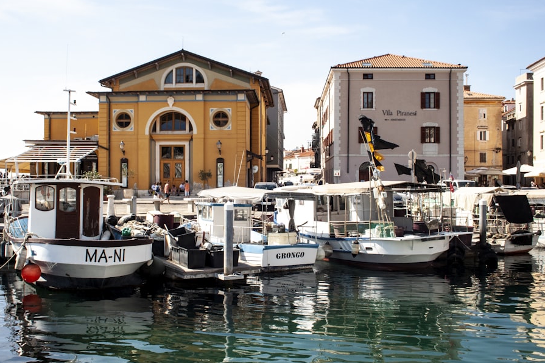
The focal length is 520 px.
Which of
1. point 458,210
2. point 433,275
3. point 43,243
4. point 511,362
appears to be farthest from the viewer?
point 458,210

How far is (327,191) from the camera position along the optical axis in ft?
64.2

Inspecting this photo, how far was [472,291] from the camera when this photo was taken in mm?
14997

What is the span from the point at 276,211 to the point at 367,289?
7670mm

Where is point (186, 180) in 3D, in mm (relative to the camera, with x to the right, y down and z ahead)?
(-5978, -84, 35655)

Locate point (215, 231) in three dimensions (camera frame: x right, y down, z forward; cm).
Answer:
(-206, 181, 1873)

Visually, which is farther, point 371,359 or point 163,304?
point 163,304

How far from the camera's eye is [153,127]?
36145 millimetres

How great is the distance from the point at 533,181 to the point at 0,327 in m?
44.4

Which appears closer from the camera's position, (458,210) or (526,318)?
(526,318)

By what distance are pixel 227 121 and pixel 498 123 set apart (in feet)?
104

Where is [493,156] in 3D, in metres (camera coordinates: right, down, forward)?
(22.47, -2.54, 53.01)

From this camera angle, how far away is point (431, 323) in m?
11.4

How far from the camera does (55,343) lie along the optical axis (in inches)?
385

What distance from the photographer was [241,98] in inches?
1393

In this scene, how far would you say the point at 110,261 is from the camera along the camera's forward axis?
1366 centimetres

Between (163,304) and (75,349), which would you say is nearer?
(75,349)

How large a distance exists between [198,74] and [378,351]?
101 ft

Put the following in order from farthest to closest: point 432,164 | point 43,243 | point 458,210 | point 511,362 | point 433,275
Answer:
point 432,164
point 458,210
point 433,275
point 43,243
point 511,362

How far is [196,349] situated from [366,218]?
12655 millimetres

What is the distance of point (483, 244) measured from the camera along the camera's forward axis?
67.4 feet

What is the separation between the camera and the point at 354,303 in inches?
523

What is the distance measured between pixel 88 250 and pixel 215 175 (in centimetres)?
2222
